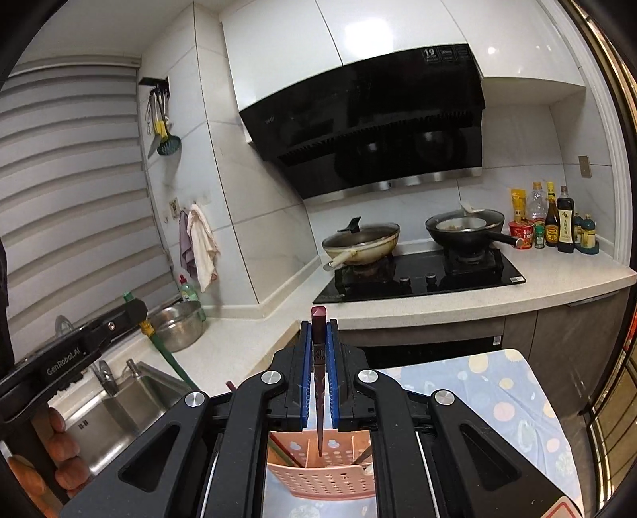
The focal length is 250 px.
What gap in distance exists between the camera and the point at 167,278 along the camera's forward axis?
1.00 m

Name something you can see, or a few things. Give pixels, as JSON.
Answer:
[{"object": "dark red chopstick", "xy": [319, 399]}, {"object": "blue spotted tablecloth", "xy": [513, 403]}]

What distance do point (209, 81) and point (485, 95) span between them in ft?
4.03

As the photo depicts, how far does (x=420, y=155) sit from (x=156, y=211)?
1.21 m

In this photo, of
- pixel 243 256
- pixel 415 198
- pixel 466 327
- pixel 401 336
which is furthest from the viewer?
pixel 415 198

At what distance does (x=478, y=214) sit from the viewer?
0.77 metres

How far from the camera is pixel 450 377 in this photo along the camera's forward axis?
45.9 centimetres

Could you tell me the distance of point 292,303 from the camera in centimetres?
95.6

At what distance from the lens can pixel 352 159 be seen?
39.07 inches

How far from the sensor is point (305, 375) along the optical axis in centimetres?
8.0

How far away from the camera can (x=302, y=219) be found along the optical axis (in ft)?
4.18

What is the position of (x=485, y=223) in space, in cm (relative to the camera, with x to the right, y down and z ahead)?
(58.9, -15.7, 72.8)

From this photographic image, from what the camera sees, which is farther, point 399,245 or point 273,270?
point 399,245

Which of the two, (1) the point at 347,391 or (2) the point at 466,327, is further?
(2) the point at 466,327

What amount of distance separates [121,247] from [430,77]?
132.5cm

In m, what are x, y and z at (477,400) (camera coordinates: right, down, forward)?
(0.319, 0.269, 0.373)

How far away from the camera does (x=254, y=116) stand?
2.653ft

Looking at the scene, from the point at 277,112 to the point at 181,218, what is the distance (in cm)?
55.3
